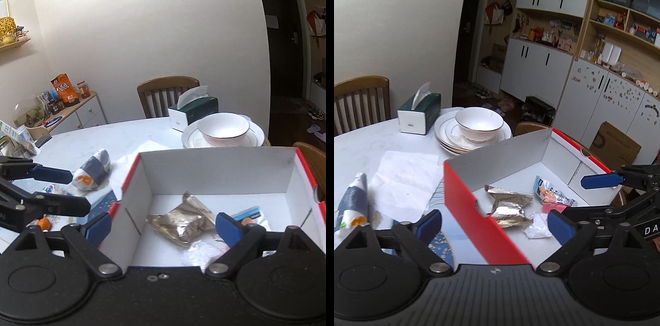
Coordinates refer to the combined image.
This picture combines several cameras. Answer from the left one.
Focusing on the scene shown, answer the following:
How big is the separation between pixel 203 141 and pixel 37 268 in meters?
0.438

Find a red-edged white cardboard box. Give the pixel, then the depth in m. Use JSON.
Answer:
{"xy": [218, 172], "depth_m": 0.320}

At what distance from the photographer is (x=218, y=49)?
100.6 centimetres

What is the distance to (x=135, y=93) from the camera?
1.321 metres

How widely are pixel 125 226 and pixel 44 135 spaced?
3.008 feet

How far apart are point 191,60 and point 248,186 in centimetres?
106.1

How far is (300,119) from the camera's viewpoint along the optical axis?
1.867 m

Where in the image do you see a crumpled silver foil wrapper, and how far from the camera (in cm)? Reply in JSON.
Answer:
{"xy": [183, 223], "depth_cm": 26.8}

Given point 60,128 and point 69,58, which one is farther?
point 69,58

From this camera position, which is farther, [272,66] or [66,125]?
[272,66]

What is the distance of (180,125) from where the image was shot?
1.863ft

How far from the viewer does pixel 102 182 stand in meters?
0.465

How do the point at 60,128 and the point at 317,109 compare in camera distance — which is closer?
the point at 60,128

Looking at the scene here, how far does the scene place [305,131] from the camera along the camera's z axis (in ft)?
5.492

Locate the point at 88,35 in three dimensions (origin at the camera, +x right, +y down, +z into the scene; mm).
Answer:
(-550, -944, 1065)

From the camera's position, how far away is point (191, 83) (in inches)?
42.79

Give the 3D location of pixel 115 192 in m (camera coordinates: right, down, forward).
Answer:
(-0.112, 0.068, 0.424)

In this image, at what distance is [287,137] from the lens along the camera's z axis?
165.3 cm

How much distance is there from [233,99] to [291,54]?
1.983 meters
